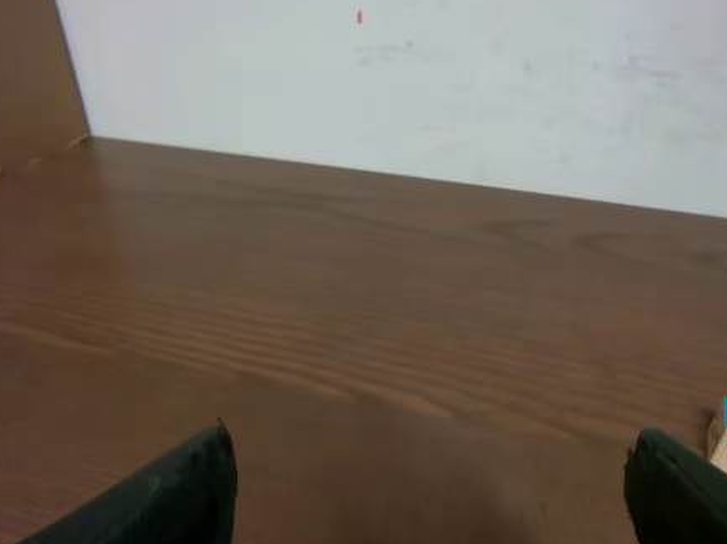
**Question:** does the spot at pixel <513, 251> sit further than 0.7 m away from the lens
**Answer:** no

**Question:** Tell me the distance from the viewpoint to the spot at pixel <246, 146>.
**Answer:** 66.0 cm

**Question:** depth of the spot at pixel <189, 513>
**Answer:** 8.5 cm

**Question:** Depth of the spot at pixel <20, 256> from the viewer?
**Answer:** 48.1 cm

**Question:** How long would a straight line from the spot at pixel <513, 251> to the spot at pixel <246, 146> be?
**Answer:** 35.3 cm

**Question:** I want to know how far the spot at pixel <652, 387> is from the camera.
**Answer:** 33.2 cm

